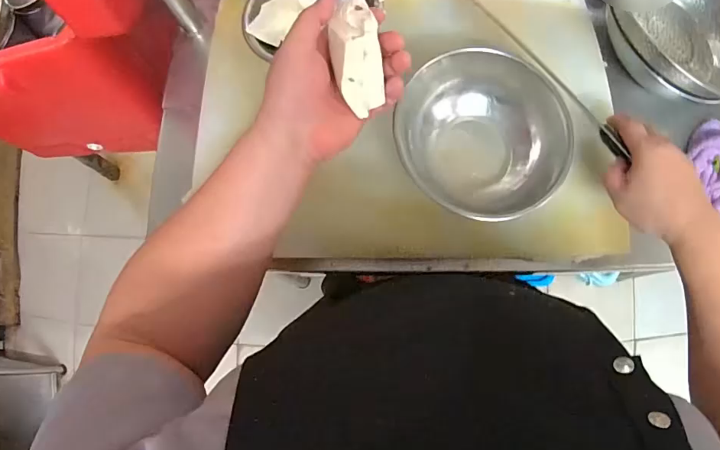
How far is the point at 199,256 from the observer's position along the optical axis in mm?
309

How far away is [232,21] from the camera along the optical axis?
546 mm

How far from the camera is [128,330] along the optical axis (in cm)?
30.0

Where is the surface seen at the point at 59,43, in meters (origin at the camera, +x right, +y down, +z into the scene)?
(-0.419, -0.247, 0.518)

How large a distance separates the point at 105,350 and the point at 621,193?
0.449m

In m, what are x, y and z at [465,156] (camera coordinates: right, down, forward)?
(0.108, -0.069, 0.468)

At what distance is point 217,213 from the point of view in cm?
31.9

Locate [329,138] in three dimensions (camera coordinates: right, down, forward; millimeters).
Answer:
(-24, -68, 362)

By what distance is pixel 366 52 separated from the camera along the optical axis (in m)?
0.348

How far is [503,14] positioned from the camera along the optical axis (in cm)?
48.9

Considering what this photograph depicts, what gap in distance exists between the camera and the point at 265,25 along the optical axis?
0.457m

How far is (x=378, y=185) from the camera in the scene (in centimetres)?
53.6

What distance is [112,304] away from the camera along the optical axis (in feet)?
1.007
